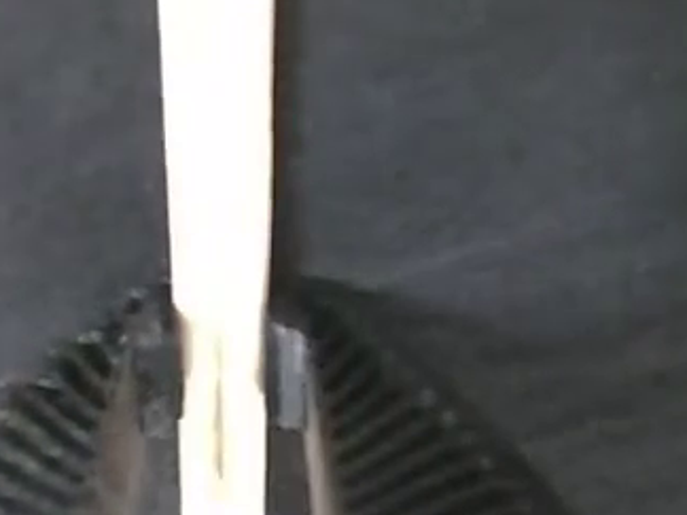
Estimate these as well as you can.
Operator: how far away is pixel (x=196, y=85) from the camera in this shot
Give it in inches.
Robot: Approximately 4.1 in.
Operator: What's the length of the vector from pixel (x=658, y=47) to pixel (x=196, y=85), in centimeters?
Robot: Approximately 5.0 cm.
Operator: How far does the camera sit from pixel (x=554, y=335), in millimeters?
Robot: Approximately 124 mm.
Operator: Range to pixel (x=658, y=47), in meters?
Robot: Approximately 0.104 m.
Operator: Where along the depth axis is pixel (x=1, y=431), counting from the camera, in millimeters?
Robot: Approximately 99 mm.
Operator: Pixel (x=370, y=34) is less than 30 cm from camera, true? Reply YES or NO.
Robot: YES.
